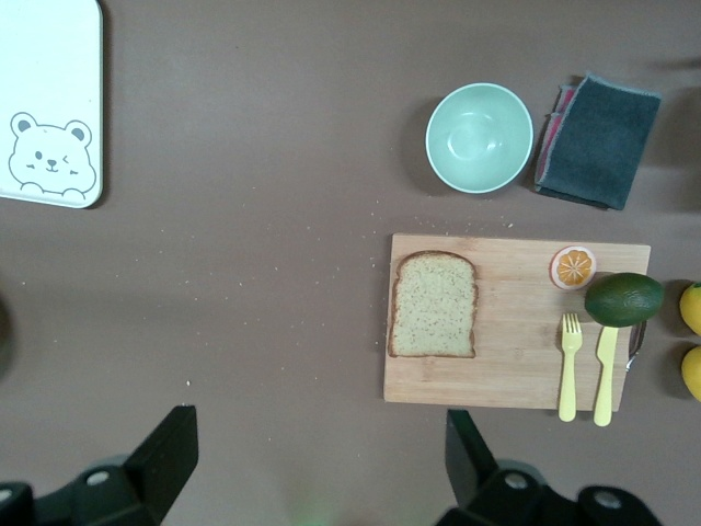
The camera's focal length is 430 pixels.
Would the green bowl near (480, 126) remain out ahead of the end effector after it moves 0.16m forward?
Yes.

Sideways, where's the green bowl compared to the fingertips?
0.17m right.

